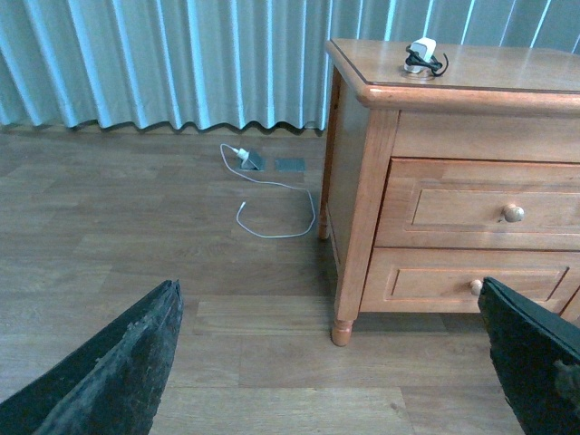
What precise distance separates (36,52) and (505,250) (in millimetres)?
1788

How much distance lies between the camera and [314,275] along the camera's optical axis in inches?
35.27

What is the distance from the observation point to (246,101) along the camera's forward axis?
5.244 ft

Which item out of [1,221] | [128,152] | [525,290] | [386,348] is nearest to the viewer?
[525,290]

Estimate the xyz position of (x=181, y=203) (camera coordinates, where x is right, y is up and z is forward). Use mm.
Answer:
(-342, 62, 1145)

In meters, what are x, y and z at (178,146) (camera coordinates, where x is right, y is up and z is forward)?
(-0.473, 0.324, 1.529)

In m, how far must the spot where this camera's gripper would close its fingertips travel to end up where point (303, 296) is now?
0.75

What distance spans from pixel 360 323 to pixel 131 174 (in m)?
0.97

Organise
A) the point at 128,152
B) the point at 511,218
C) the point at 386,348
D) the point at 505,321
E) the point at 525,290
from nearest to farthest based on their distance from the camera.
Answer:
the point at 505,321, the point at 511,218, the point at 525,290, the point at 386,348, the point at 128,152

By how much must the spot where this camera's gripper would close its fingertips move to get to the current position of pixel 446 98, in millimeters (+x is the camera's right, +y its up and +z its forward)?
(172, 165, 314)

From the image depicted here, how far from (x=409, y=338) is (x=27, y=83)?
1758mm

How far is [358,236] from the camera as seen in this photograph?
1.783 feet

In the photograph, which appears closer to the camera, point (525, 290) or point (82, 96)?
point (525, 290)

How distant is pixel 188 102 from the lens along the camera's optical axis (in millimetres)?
1577

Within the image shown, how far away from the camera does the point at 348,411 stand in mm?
611

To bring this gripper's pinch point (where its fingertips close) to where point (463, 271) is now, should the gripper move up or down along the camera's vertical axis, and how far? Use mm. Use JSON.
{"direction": "down", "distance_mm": 58}

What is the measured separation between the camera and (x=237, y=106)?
1.58 m

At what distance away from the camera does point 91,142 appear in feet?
5.04

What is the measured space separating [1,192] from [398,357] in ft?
4.24

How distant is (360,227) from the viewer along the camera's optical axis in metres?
0.53

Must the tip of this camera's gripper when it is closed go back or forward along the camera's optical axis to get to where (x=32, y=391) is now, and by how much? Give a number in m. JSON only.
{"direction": "back", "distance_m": 0.040}

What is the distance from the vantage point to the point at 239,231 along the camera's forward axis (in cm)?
103.2

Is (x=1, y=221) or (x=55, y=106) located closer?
(x=1, y=221)

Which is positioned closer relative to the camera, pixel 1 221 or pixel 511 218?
pixel 511 218

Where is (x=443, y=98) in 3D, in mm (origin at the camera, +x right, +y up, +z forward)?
(178, 144, 415)

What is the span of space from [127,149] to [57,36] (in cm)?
51.0

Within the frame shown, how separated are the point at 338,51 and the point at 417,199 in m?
0.29
